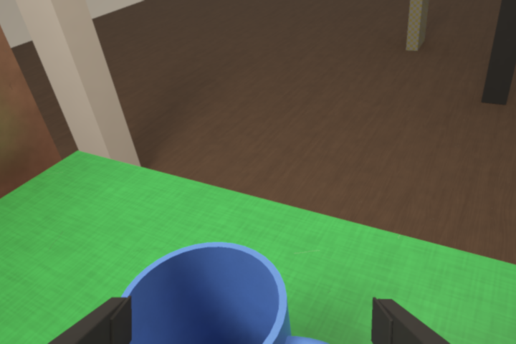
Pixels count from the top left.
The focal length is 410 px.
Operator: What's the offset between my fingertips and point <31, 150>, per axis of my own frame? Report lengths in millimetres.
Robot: Go 269 millimeters left, 54 millimeters up and 353 millimeters forward.
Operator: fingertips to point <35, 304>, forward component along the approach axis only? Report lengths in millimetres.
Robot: It's 137 millimeters.
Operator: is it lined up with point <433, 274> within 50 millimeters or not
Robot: No
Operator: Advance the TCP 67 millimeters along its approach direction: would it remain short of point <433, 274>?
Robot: Yes
